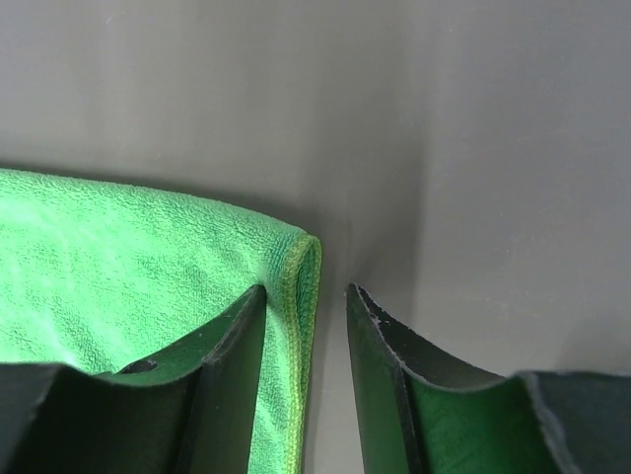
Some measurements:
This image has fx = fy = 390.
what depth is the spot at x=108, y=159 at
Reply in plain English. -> 159 millimeters.
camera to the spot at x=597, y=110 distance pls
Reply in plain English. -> Depth: 115 millimeters.
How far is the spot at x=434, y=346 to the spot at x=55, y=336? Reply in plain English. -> About 177 millimeters, straight-line.
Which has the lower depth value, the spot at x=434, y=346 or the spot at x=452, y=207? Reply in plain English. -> The spot at x=434, y=346 is nearer.
